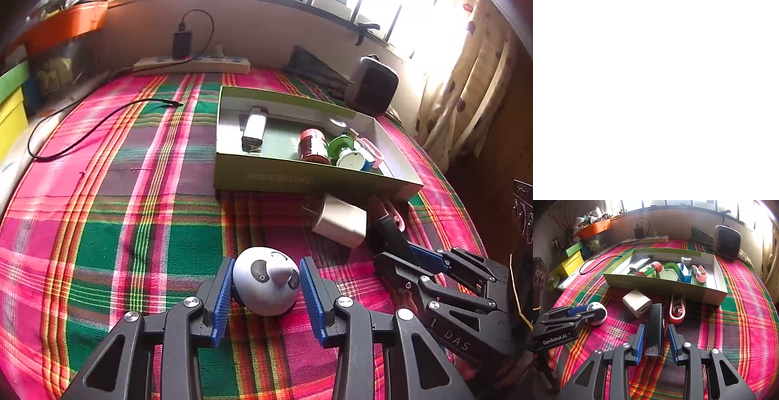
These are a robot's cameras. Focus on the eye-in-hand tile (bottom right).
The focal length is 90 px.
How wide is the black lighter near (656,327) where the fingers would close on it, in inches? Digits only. 0.8
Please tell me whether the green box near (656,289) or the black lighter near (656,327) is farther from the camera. green box
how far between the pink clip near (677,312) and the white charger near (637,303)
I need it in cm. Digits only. 5.9
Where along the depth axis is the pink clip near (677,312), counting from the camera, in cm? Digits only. 12.9
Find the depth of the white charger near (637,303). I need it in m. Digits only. 0.137
